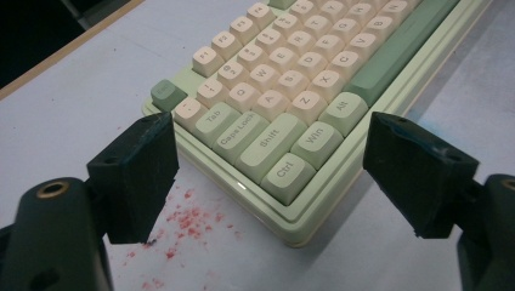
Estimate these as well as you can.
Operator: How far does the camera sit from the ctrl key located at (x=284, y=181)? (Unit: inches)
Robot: Somewhere near 4.8 inches.
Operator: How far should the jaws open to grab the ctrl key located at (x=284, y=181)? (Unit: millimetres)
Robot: Probably around 22 millimetres.
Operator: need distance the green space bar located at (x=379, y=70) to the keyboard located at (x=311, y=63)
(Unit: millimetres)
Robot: Somewhere around 39 millimetres.
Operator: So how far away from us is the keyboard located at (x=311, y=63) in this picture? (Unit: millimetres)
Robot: The camera is 160 millimetres from the keyboard located at (x=311, y=63).
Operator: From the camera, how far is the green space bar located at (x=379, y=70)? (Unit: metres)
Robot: Close to 0.145 metres.
